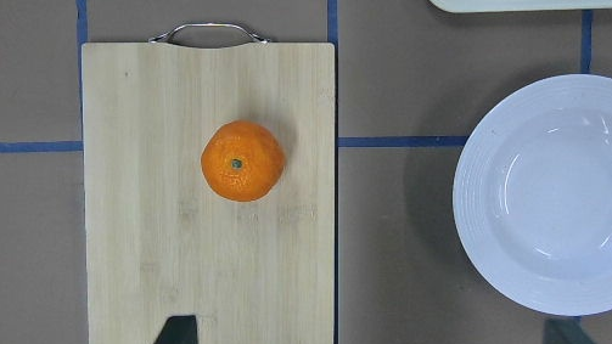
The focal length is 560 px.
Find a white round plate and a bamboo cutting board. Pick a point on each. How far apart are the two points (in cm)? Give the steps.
White round plate: pixel (574, 191), depth ~ 54.2 cm
Bamboo cutting board: pixel (175, 248), depth ~ 55.0 cm
Offset in the image plane ~ 38.9 cm
Depth offset = 55.0 - 54.2 = 0.8 cm
Total distance = sqrt(offset in the image plane**2 + depth offset**2) = sqrt(38.9**2 + 0.8**2) = 38.9 cm
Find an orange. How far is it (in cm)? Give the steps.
Location: (242, 158)
Edges: (224, 197), (260, 126)
Span in pixels = sqrt((260 - 224)**2 + (197 - 126)**2) = 80 px
Physical span ~ 7.1 cm
Depth = focal length * physical span / span in pixels = 560 * 7.1 / 80 = 49.7 cm
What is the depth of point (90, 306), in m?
0.557
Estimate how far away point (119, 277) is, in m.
0.554
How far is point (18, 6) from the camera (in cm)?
54.8
